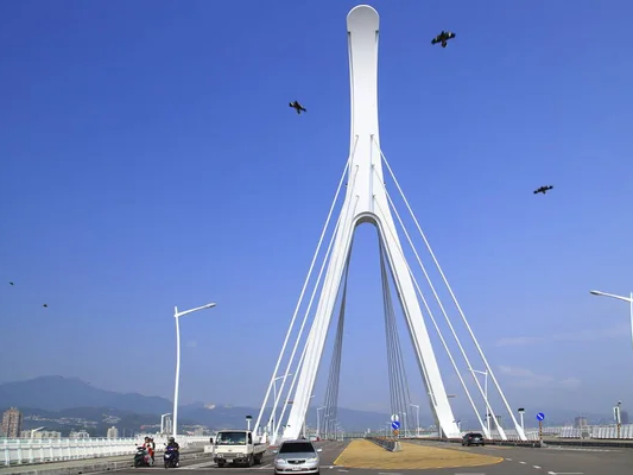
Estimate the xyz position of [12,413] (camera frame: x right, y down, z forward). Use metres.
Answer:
(-18.11, 10.51, 41.99)

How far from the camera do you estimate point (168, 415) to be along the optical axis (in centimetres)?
3967

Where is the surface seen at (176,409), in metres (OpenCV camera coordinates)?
(-6.21, 7.61, 31.13)

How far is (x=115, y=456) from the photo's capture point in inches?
1169

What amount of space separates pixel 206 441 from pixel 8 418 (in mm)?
12882

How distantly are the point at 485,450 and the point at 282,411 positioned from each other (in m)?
12.0

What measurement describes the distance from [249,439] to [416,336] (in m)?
17.2

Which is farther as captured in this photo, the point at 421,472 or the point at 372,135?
the point at 372,135

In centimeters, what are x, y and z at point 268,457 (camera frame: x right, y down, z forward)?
(-218, 1015, 3224)

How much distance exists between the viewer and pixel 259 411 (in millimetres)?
38069

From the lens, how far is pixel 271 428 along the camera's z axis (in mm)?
42219

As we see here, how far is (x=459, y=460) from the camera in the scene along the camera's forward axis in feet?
78.9

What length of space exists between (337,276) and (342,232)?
2.64 m

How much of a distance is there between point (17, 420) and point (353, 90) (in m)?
28.7

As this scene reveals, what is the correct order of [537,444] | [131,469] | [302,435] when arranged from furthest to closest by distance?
[302,435] > [537,444] > [131,469]

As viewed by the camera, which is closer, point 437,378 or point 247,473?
point 247,473

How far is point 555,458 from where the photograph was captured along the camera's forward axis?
23.8 metres

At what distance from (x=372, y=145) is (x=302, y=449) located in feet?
91.7

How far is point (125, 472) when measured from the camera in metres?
21.6

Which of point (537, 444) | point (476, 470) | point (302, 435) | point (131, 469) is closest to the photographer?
point (476, 470)

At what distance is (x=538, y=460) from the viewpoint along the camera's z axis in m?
23.4

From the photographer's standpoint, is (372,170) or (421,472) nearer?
(421,472)

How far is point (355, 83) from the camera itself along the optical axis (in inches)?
1764
